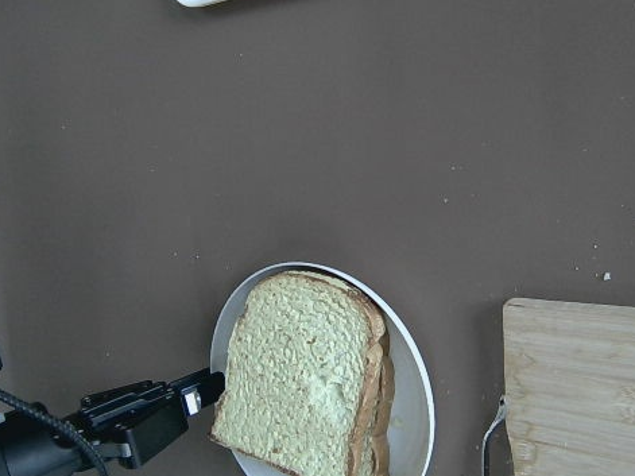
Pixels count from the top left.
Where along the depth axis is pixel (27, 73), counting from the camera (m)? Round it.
0.67 meters.
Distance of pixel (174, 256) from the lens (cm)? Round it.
57 centimeters.
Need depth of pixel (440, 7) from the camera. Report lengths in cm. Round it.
39 centimeters.
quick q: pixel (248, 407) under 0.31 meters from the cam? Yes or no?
No.
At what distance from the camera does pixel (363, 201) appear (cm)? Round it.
45 centimeters.
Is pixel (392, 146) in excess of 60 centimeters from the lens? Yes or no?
No.
